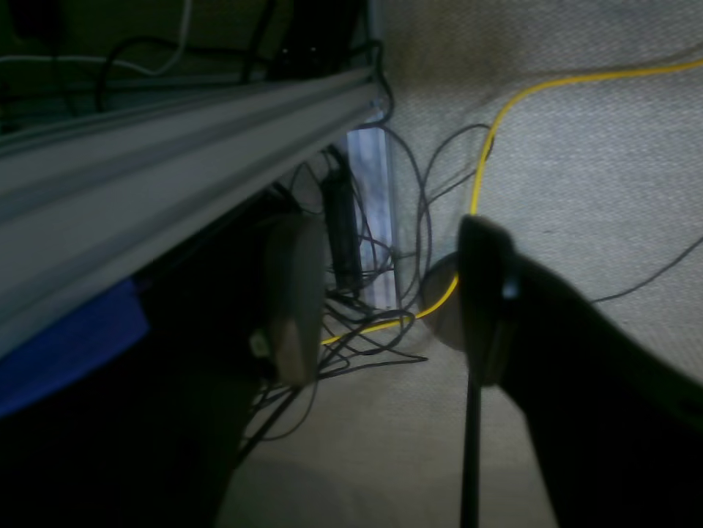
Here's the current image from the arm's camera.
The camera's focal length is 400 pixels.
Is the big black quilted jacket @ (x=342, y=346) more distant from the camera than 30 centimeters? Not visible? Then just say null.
null
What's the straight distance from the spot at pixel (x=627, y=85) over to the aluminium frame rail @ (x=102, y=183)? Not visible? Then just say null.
63.7 centimeters
